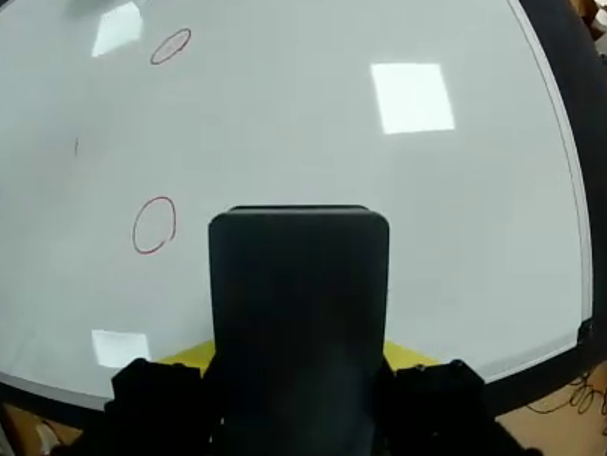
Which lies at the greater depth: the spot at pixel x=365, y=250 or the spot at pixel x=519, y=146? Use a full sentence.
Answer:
Ranking the spot at pixel x=365, y=250 and the spot at pixel x=519, y=146 by depth, the farther comes out as the spot at pixel x=519, y=146.
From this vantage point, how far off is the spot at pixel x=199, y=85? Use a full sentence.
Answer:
The estimated depth of the spot at pixel x=199, y=85 from the camera is 8.7 in.
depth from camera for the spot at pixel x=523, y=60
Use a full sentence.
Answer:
The camera's distance to the spot at pixel x=523, y=60 comes out to 8.3 in.
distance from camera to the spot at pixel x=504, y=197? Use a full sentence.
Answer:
The spot at pixel x=504, y=197 has a depth from the camera of 8.3 in.
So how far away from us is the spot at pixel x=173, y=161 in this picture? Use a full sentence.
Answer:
The estimated depth of the spot at pixel x=173, y=161 from the camera is 8.6 in.
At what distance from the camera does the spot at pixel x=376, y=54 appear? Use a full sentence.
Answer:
The camera's distance to the spot at pixel x=376, y=54 comes out to 8.5 in.
